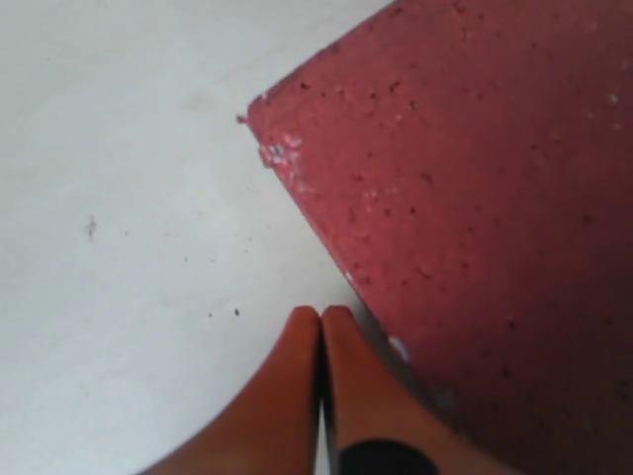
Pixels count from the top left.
> The point at [45, 434] is how far from the camera? Report lengths in m.
0.143 m
> If I drew a straight line from the point at [313, 201] to the point at [451, 277], how long would it be? Report lengths in m.
0.035 m
> what is distance of the point at [432, 201] to the camera
Report lengths in m.
0.109 m
> Depth of the point at [313, 201] from the viewer? Report lengths in m.
0.112 m
> Tell me how far into the scene the point at [457, 137] sits, measured from the camera. Report lengths in m.
0.112 m
